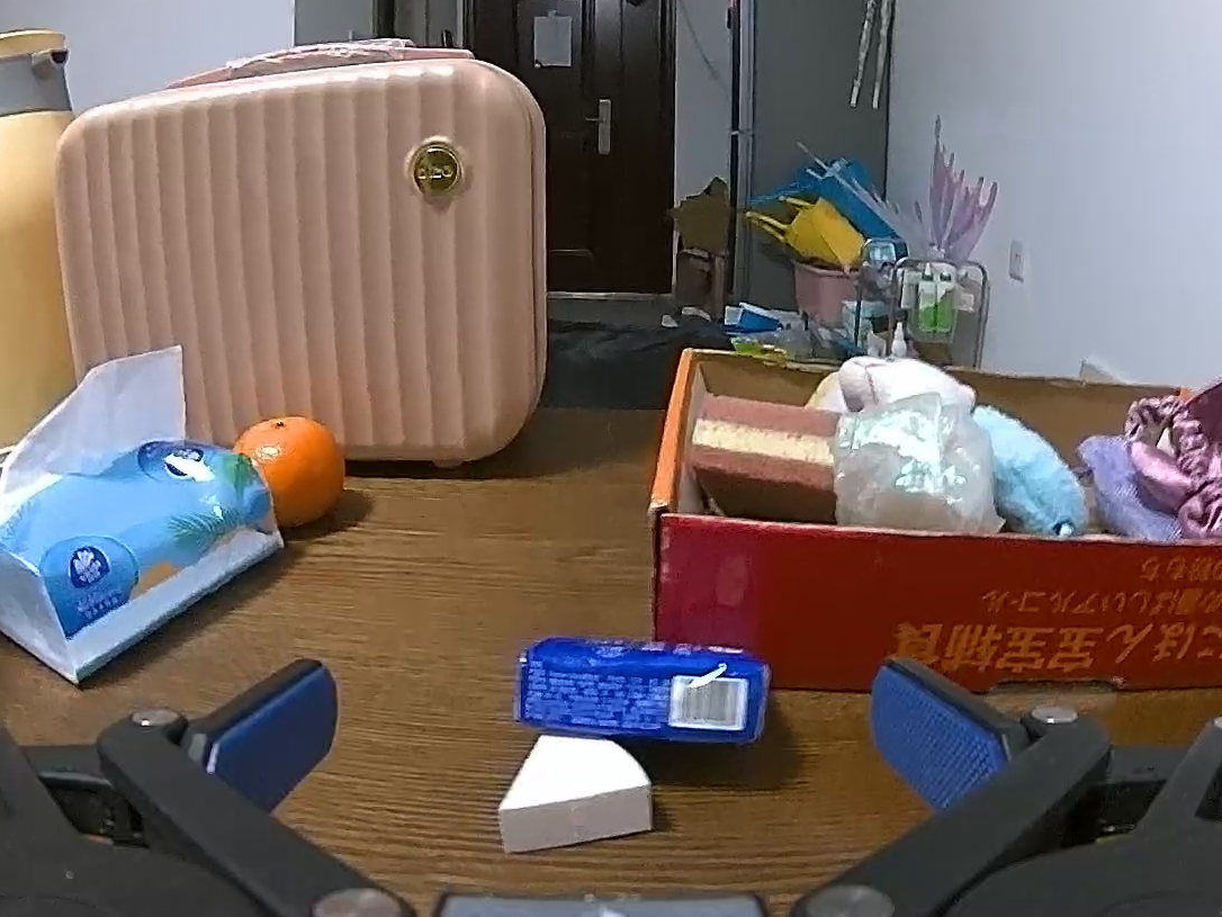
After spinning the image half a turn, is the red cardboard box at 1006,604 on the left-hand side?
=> Yes.
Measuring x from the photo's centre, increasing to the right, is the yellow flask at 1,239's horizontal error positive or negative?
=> Negative.
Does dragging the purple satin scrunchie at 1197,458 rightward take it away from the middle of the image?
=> Yes.
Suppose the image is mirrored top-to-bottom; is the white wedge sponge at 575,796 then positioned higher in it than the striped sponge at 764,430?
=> Yes.
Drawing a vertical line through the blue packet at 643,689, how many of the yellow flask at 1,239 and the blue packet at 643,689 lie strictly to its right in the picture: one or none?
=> None.
